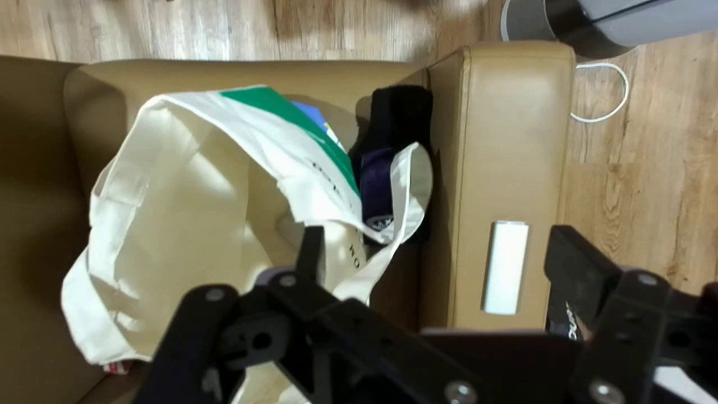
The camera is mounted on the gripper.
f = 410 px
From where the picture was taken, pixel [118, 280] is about 14.0in away.
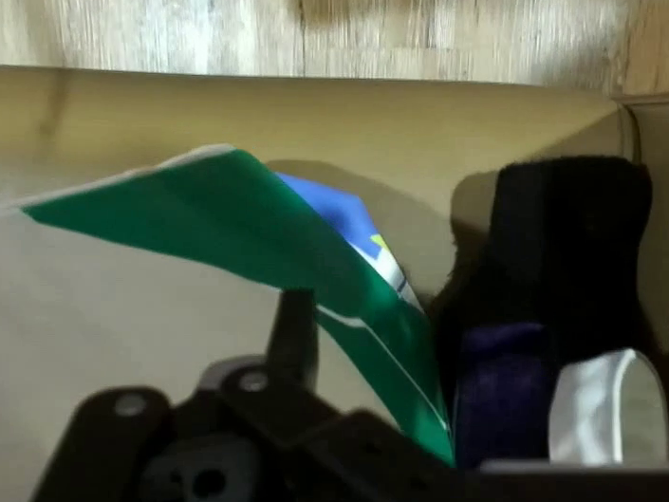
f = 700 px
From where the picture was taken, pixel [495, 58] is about 32.7in away.
